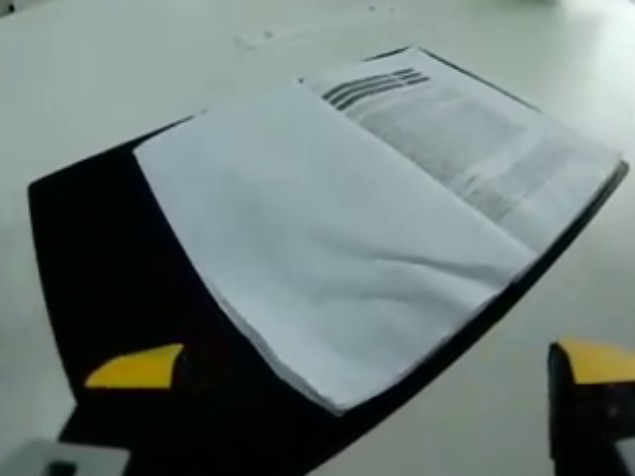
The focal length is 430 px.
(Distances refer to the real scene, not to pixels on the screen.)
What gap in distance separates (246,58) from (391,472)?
0.467 meters

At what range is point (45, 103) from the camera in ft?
1.416

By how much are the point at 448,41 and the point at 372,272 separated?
0.425 meters

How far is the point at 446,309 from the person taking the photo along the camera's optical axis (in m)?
0.253

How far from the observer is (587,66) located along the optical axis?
1.679ft

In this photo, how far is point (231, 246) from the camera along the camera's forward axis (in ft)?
0.964

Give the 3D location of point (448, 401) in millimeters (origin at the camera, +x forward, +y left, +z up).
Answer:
(220, -68, -93)

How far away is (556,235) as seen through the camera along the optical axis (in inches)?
11.11

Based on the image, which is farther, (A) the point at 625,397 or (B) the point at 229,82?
(B) the point at 229,82

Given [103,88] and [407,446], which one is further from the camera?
[103,88]

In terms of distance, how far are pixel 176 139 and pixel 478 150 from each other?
274 millimetres

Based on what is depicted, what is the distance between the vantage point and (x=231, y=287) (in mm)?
271

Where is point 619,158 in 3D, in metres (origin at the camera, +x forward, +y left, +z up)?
(0.342, -0.295, 0.067)

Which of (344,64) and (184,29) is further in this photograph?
(184,29)

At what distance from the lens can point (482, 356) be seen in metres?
0.236

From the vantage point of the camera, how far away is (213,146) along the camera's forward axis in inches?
14.46

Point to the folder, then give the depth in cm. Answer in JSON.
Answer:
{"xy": [99, 256], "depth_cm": 28.6}

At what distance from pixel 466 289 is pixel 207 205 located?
0.195m
